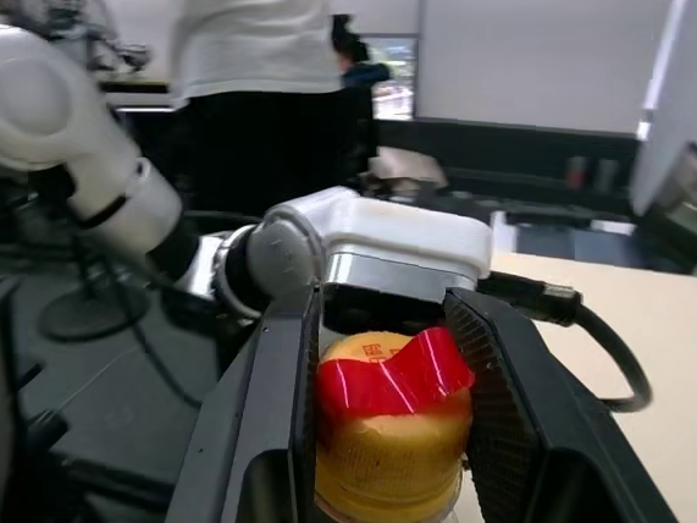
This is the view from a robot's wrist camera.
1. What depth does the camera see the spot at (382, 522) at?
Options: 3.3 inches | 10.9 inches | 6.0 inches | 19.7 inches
3.3 inches
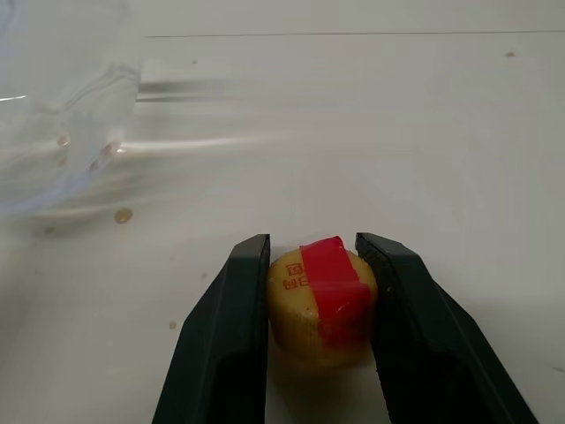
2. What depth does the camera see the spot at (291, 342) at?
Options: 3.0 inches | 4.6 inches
3.0 inches
